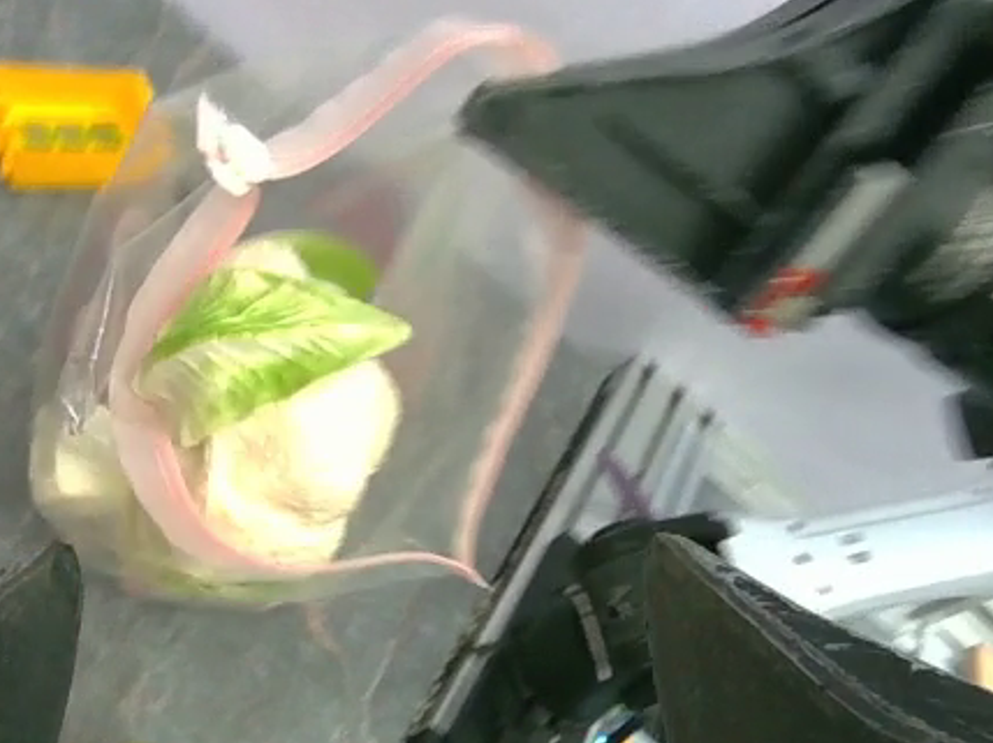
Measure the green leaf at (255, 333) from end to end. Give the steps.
True size: about 6.1 cm
Endpoints: (140, 390), (342, 291)
Size in the image = sqrt((342 - 140)^2 + (390 - 291)^2) = 225 px
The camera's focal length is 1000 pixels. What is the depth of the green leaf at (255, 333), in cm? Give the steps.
Depth = focal length * true size / size in the image = 1000 * 6.1 / 225 = 27.1 cm
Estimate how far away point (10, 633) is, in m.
0.118
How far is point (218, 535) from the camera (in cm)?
28.6
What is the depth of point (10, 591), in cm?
12.0
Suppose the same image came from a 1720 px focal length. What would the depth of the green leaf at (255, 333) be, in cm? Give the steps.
Depth = focal length * true size / size in the image = 1720 * 6.1 / 225 = 46.6 cm
